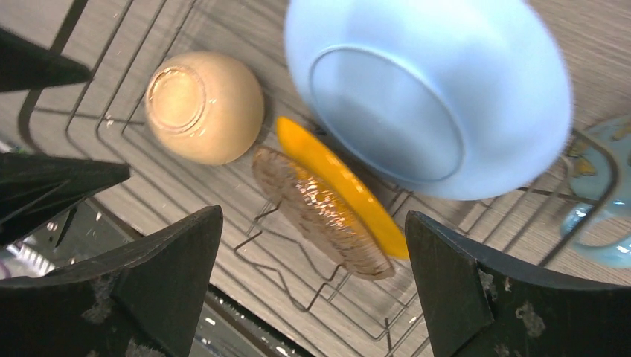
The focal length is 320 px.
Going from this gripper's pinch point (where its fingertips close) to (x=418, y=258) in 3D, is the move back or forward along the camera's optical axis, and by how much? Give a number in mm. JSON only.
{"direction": "back", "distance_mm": 20}

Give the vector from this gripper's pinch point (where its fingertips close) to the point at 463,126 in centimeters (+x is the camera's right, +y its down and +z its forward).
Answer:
(7.8, -4.4, 1.5)

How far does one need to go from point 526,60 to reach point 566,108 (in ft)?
0.111

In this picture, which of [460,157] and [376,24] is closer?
[376,24]

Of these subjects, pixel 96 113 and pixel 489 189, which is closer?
pixel 489 189

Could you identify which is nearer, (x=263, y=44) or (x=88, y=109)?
(x=263, y=44)

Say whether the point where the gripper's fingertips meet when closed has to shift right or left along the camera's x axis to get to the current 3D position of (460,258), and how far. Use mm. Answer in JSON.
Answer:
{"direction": "right", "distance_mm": 44}

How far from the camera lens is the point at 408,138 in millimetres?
205

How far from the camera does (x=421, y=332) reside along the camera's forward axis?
0.324 metres

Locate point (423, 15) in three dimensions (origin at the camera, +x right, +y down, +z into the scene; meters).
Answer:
(0.047, -0.072, 0.141)

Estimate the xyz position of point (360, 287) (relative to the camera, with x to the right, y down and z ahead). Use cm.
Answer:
(4.5, 11.3, 33.6)

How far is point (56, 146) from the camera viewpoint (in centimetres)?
41.9

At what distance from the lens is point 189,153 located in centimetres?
29.9

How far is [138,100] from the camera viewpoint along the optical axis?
387 millimetres

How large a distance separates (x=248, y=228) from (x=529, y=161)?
27.8cm

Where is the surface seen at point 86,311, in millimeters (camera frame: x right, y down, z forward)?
(-46, 26, 64)

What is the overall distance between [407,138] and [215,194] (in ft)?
0.798

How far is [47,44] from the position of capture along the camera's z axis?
414 millimetres

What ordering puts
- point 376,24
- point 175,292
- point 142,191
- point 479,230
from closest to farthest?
point 175,292, point 376,24, point 479,230, point 142,191

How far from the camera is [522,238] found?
0.299 metres

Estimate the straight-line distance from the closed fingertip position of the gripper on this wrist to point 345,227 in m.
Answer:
0.071

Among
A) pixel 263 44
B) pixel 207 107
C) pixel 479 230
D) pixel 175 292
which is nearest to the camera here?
pixel 175 292

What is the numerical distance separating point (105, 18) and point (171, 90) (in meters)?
0.212

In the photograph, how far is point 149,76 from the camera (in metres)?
0.382

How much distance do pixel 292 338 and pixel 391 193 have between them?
0.196 m

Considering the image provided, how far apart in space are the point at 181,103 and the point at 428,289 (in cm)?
25.0

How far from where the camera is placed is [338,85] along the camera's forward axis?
0.209 m
